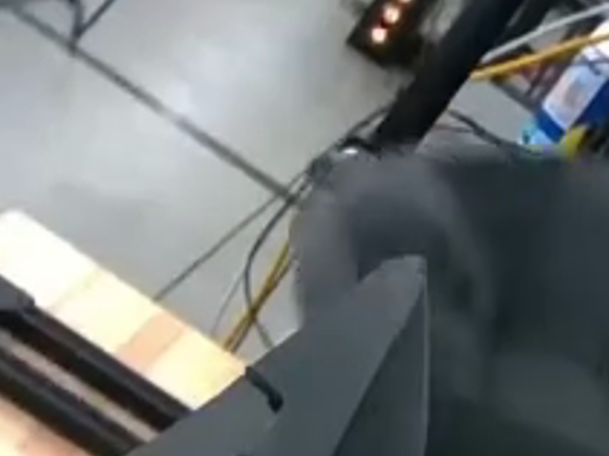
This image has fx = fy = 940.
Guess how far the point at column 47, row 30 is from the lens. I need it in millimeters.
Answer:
3037 mm
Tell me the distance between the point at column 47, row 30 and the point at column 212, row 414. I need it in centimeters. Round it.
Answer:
312 cm
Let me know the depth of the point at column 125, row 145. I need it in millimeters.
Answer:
2731 mm
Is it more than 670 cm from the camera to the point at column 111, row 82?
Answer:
No
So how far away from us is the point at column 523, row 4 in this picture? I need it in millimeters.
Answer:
999 mm
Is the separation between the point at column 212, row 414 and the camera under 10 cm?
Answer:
Yes
